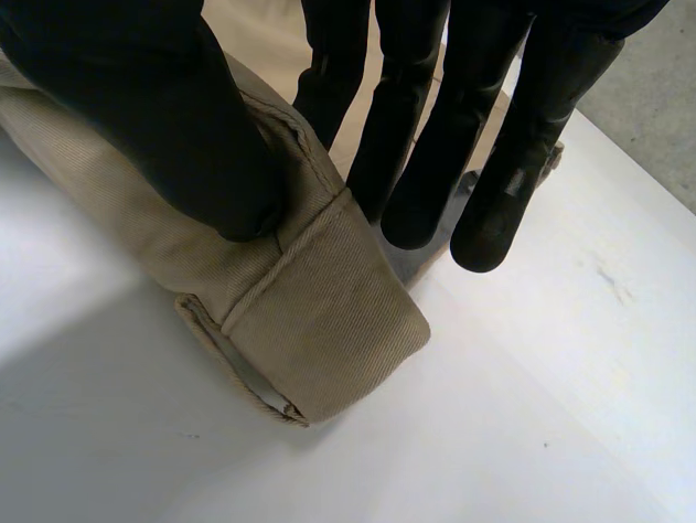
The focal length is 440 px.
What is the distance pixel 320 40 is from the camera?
0.130 metres

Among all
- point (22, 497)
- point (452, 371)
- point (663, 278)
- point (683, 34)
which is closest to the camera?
point (22, 497)

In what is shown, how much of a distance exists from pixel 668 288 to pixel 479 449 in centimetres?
31.5

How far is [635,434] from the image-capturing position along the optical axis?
23.9 cm

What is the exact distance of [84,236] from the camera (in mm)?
149

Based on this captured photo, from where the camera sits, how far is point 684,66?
549mm

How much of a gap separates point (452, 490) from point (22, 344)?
0.152 meters

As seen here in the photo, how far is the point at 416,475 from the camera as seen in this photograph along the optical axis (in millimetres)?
160

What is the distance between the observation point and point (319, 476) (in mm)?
142

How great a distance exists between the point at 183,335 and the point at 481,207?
0.104 metres

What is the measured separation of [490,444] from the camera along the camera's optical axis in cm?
18.5

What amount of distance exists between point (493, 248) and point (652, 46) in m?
0.629

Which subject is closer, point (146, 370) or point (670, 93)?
point (146, 370)

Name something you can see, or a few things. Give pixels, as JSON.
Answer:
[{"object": "waistband", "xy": [318, 330]}]

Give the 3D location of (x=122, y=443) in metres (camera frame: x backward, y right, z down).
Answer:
(-0.121, -0.063, 0.051)

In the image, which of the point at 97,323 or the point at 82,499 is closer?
the point at 82,499

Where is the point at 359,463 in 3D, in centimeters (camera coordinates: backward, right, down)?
(-15.1, 0.4, 7.1)

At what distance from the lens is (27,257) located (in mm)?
136
